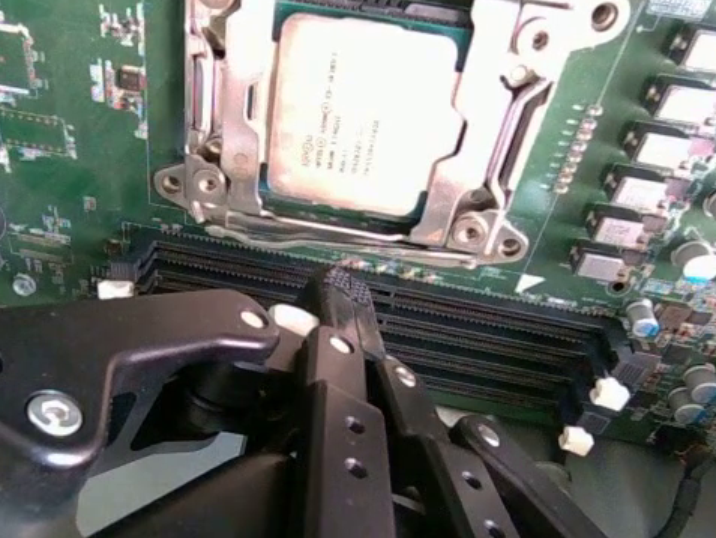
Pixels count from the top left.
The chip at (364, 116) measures 4.3 cm across.
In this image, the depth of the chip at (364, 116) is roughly 13.7 cm.
